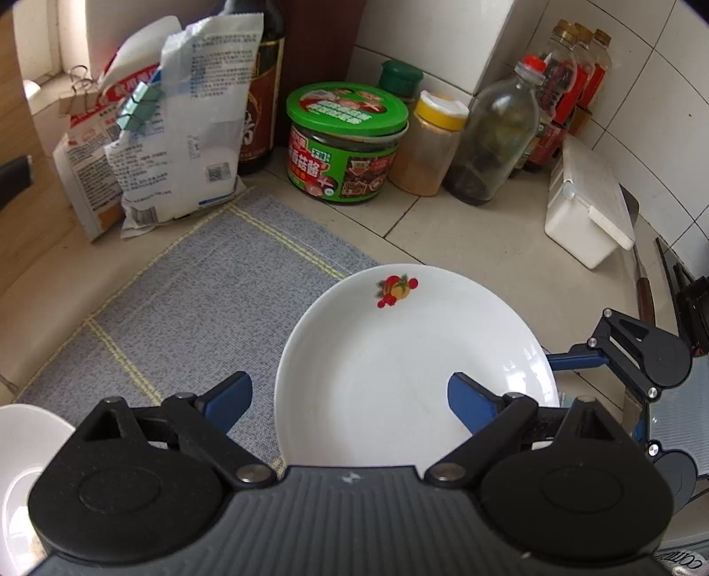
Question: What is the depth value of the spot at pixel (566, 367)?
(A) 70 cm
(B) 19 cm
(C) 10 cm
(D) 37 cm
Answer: B

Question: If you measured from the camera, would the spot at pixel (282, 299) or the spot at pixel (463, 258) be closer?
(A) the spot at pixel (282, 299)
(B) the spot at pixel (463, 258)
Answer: A

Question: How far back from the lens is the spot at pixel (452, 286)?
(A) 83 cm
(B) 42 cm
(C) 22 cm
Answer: C

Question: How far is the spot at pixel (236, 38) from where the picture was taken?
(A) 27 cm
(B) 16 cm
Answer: B

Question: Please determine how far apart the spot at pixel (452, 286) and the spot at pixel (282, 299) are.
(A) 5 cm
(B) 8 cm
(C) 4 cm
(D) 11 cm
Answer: D

